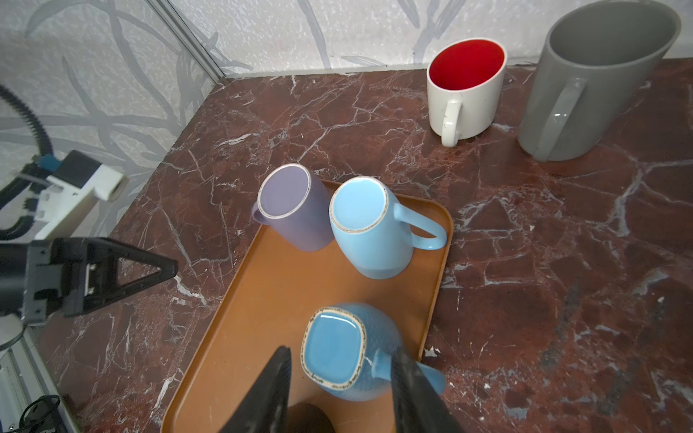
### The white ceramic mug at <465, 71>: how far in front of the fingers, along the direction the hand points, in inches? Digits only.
12.1

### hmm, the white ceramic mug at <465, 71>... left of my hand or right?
right

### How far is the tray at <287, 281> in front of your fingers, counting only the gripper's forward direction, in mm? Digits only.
206

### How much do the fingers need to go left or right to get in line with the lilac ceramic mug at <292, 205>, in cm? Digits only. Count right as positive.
-4.9

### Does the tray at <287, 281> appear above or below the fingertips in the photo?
above

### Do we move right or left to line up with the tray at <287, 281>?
left

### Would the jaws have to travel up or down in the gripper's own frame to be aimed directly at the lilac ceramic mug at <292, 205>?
down

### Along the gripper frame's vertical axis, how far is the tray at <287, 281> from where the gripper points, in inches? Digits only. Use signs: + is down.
5.5

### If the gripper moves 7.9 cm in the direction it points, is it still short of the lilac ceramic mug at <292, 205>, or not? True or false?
true

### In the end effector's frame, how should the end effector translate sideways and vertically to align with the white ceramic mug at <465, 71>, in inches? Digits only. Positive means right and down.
(6.9, -4.1)

